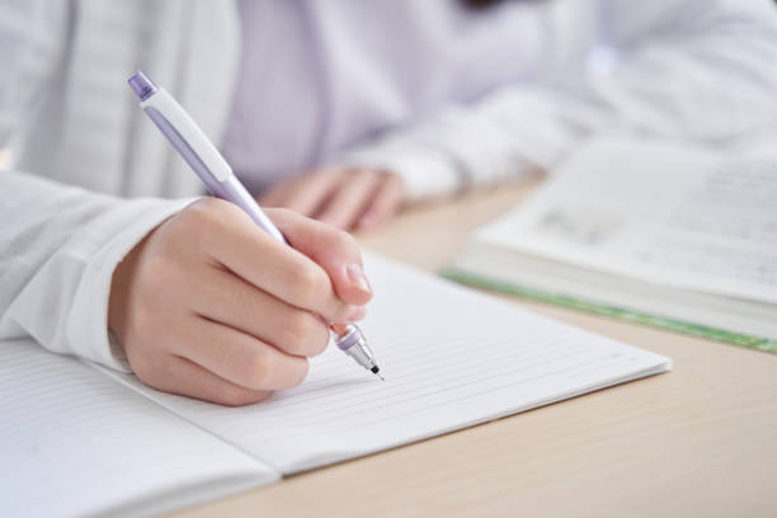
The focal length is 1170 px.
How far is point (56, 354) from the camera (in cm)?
43.5
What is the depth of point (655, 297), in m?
0.493
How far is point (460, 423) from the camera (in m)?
0.378
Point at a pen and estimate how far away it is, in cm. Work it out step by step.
Pixel: (225, 185)
Edges: (136, 74), (382, 378)
Span in pixels = sqrt((382 - 136)**2 + (378 - 74)**2) = 391 px
Actual span ~ 13.0 cm
Depth = focal length * actual span / span in pixels = 1170 * 13.0 / 391 = 38.9 cm
